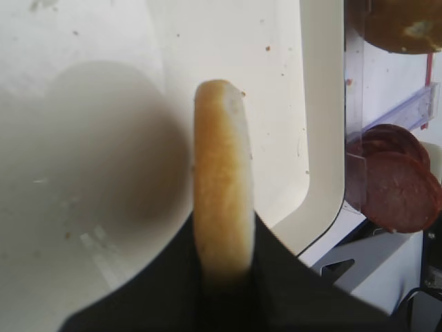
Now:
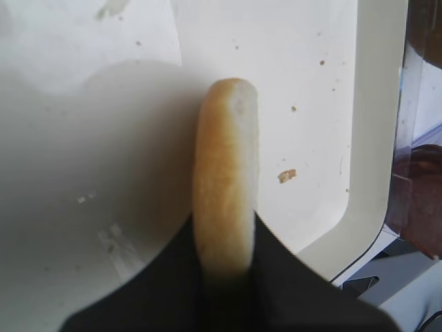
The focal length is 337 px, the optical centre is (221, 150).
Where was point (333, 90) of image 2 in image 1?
[282, 75]
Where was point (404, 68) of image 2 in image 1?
[346, 50]
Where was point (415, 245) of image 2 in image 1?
[375, 220]
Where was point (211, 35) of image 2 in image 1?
[150, 24]
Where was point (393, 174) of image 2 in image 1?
[347, 153]
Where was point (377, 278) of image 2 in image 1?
[353, 260]
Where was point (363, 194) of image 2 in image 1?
[322, 174]
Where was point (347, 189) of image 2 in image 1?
[307, 171]
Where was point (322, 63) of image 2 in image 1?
[268, 49]
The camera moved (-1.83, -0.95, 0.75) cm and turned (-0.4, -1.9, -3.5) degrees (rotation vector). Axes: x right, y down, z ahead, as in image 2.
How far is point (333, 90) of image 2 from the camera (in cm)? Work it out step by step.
In image 1: (282, 75)
Lens distortion: small
Without the rotation = (282, 75) rotated by (0.4, 1.9, 3.5) degrees = (298, 76)
Disparity in x = 298 - 333 = -35 px
Pixels from centre = 298 - 221 = 77 px
Depth = (focal length * move right - pixels from centre * move ahead) / disparity = (337 * (-1.83) - 77 * 0.75) / (-35) = (-616.71 - 57.75) / (-35) = -674.46 / (-35) = 19.3 cm
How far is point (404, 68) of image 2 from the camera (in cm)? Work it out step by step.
In image 1: (346, 50)
Lens distortion: small
Without the rotation = (346, 50) rotated by (0.4, 1.9, 3.5) degrees = (365, 54)
Disparity in x = 365 - 404 = -39 px
Pixels from centre = 365 - 221 = 144 px
Depth = (focal length * move right - pixels from centre * move ahead) / disparity = (337 * (-1.83) - 144 * 0.75) / (-39) = (-616.71 - 108) / (-39) = -724.71 / (-39) = 18.6 cm
